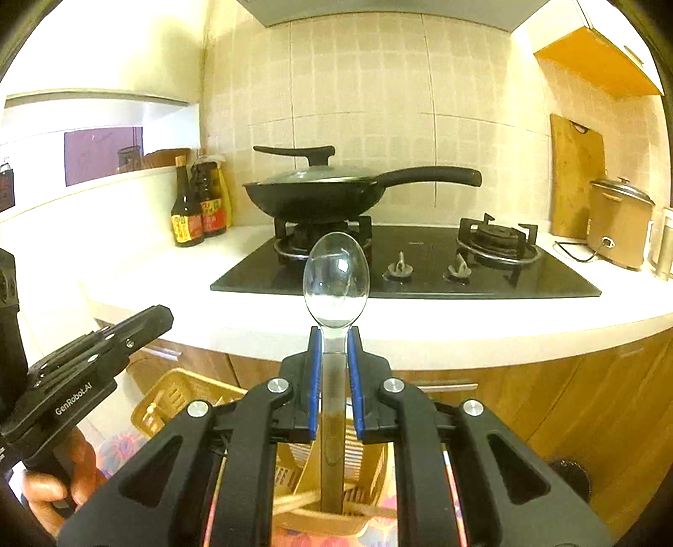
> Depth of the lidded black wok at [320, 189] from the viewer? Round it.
41 cm
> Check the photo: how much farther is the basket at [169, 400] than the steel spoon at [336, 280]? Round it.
4 cm
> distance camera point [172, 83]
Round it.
55 cm
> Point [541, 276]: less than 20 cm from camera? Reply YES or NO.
NO
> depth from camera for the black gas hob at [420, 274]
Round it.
41 cm
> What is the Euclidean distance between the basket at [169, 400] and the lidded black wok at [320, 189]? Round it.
37 cm
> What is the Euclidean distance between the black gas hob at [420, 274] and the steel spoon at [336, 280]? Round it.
32 cm
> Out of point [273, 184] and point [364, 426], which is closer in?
point [364, 426]
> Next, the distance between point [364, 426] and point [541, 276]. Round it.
50 cm
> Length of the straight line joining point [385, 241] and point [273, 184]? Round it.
30 cm
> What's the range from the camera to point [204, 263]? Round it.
53 cm
